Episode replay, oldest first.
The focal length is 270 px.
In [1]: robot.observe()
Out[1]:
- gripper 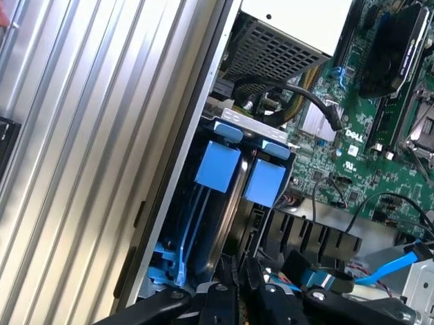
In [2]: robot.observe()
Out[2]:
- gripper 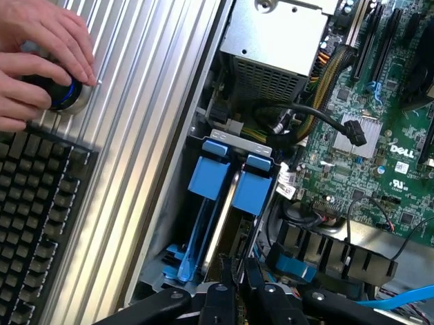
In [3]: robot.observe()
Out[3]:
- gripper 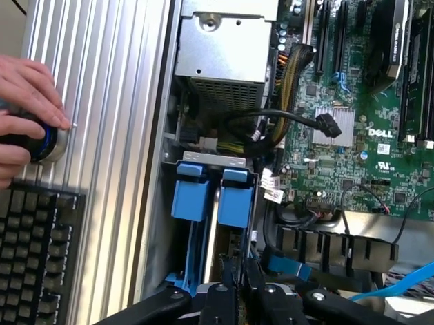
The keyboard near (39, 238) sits 33.1 centimeters from the camera.
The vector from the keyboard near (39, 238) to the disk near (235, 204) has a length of 28.1 centimeters.
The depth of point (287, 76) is 24.5 centimeters.
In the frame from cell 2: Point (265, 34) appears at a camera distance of 18.4 centimeters.
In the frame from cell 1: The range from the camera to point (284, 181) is 17.3 centimeters.
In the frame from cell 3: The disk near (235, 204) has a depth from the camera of 18.7 centimeters.
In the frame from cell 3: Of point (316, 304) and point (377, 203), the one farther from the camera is point (377, 203).
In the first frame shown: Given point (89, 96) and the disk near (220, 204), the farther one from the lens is point (89, 96).
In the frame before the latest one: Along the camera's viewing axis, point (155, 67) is 36.9 centimeters out.
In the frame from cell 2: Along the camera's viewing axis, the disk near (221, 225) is 19.6 centimeters out.
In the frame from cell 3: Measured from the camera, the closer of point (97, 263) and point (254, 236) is point (254, 236).
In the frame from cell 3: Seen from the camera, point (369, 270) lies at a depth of 23.2 centimeters.
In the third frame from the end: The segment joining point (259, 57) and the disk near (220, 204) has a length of 10.8 centimeters.
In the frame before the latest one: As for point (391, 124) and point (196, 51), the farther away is point (196, 51).
